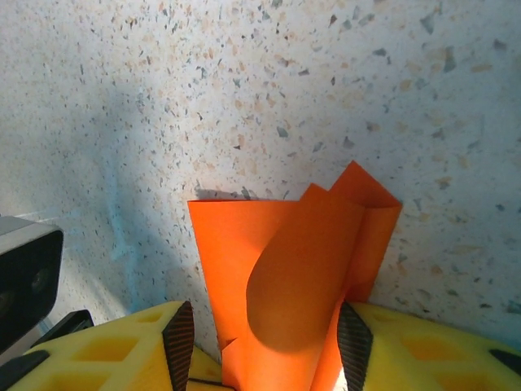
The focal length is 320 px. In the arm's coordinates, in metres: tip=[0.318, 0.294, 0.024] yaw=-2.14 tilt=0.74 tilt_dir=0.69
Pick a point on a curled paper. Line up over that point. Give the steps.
Curled paper: pixel (277, 261)
Where the gripper would land: (284, 304)
Gap right in the image ≈ -0.005 m
Gap up in the image ≈ 0.013 m
Image right, in the arm's axes = (cos(yaw), sin(yaw)) = (cos(-2.14), sin(-2.14)) = (-0.539, -0.842)
Image up, in the arm's axes = (-sin(yaw), cos(yaw)) = (0.842, -0.539)
Move = gap right · image right + gap up · image up = -0.005 · (-0.539, -0.842) + 0.013 · (0.842, -0.539) = (0.014, -0.003) m
New position = tip + move = (0.318, 0.294) + (0.014, -0.003) = (0.332, 0.291) m
Distance to move = √(0.014² + (-0.003)²) = 0.014 m
Already lined up (within 0.02 m)? 0.014 < 0.02, so yes
